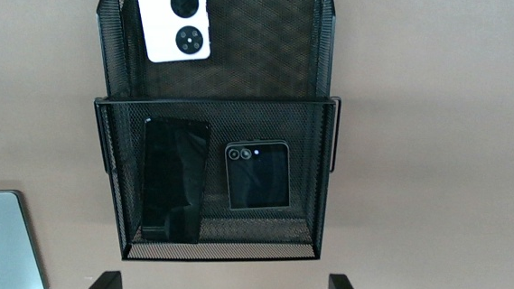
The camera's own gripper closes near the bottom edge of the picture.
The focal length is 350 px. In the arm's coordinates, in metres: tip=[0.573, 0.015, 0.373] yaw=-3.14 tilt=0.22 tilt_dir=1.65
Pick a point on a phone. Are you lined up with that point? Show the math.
Phone: at (256, 163)
Going straight down, the gripper lands at: (237, 113)
Error right in the image ≈ 0.024 m
Error up in the image ≈ -0.046 m
Image right, in the arm's axes = (cos(yaw), sin(yaw)) = (cos(-3.14), sin(-3.14)) = (-1.000, -0.002)
Image up, in the arm's axes = (-sin(yaw), cos(yaw)) = (0.002, -1.000)
Move = error right × image right + error up × image up = 0.024 × (-1.000, -0.002) + (-0.046) × (0.002, -1.000) = (-0.024, 0.046) m
Target = tip + move = (0.573, 0.015) + (-0.024, 0.046) = (0.549, 0.061) m
Length of the move = √((-0.024)² + 0.046²) = 0.052 m
Lined up (within 0.02 m)? 0.052 ≥ 0.02, so no
